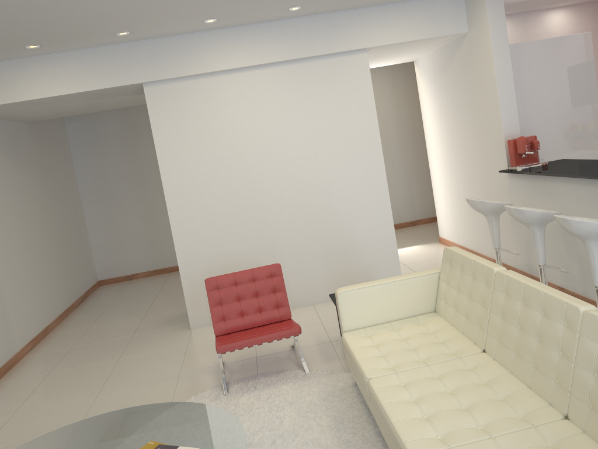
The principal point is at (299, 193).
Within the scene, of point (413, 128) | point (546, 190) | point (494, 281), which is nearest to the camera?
point (494, 281)

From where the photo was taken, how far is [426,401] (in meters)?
2.66

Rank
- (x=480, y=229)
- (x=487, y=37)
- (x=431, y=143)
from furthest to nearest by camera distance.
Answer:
1. (x=431, y=143)
2. (x=480, y=229)
3. (x=487, y=37)

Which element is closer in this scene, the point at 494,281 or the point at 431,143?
the point at 494,281

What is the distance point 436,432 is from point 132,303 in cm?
592

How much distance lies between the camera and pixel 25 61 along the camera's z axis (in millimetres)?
5325

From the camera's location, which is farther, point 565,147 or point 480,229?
point 480,229

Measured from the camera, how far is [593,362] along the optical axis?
217 cm

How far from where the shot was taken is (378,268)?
19.7 ft

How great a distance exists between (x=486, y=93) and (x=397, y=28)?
121cm

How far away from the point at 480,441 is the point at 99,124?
26.7 ft

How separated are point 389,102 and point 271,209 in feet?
14.6

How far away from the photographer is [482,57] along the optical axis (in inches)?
221

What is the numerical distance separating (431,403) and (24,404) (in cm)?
374

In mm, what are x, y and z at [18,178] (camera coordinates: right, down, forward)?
(-3573, -202, 6582)

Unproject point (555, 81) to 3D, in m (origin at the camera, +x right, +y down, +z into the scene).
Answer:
(2.81, -1.23, 5.67)

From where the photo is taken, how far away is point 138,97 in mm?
6552

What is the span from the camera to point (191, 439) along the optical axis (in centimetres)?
274

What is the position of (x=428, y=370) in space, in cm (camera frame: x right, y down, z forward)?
(75, 102, 298)

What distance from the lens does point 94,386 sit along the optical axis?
4686mm

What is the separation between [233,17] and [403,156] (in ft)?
16.8

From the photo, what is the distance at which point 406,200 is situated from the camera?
376 inches

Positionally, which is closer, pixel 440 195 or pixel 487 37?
pixel 487 37
